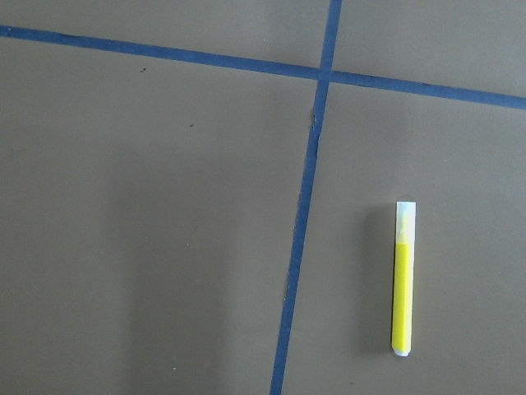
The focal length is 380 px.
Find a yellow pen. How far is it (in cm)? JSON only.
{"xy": [406, 209], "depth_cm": 33.1}
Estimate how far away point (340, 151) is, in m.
0.336
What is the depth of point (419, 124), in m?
0.334
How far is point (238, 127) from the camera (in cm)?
33.8
